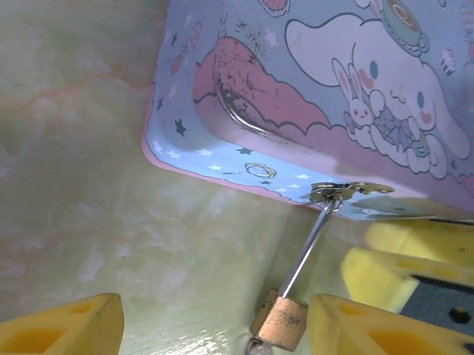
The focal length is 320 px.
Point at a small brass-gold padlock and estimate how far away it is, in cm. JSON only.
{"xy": [279, 324], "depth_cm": 16.4}
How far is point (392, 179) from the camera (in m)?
0.13
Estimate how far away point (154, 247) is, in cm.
15.1
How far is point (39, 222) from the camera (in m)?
0.13
